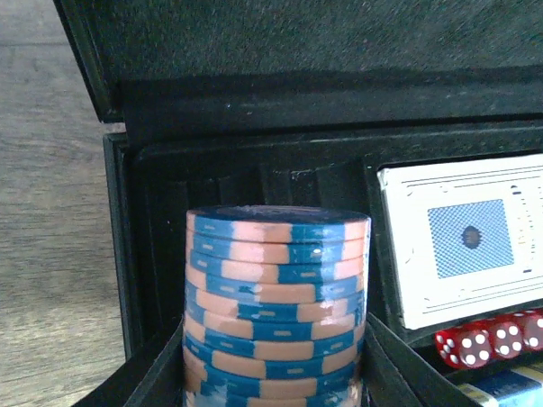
<question>In terms of depth, which comes first from the camera: the spot at [428, 113] or the spot at [120, 269]?</question>
<answer>The spot at [120, 269] is nearer.</answer>
<question>In terms of depth, which comes first from the camera: the spot at [522, 163] or the spot at [456, 30]?</question>
<answer>The spot at [456, 30] is nearer.</answer>
<question>In terms of depth, which comes first from the camera: the spot at [91, 364] or the spot at [219, 66]?</question>
<answer>The spot at [219, 66] is nearer.</answer>
<question>Could you estimate how far the spot at [170, 282] is from the camera (millimetres)?</question>
<answer>Approximately 127 millimeters.</answer>
